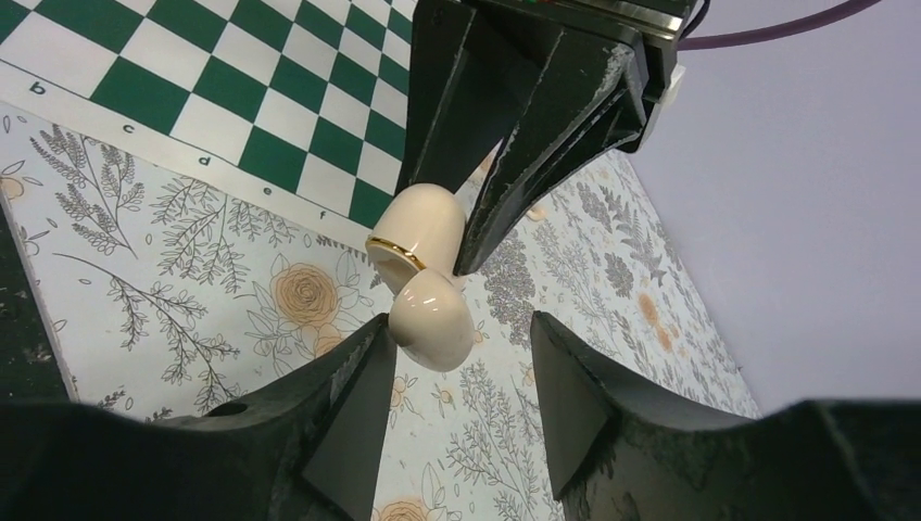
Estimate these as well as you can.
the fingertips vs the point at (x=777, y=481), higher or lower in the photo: higher
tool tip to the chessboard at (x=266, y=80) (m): 0.258
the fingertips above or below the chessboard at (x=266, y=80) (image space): below
